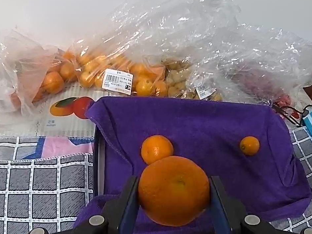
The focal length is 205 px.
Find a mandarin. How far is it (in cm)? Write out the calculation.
Pixel: (156, 149)
Opposite edges: (141, 154), (170, 142)
Size in the image = sqrt((170 - 141)**2 + (154 - 142)**2) = 31 px
Actual size ~ 4.2 cm
Distance from the camera = focal length * actual size / size in the image = 205 * 4.2 / 31 = 27.8 cm
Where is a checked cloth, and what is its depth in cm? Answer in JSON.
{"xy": [10, 198], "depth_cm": 20.0}
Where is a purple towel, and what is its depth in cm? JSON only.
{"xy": [210, 129], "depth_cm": 34.8}
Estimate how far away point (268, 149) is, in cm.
35.3
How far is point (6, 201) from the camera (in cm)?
19.4
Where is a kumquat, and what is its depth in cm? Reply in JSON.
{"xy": [249, 145], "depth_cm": 31.6}
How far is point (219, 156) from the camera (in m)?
0.32
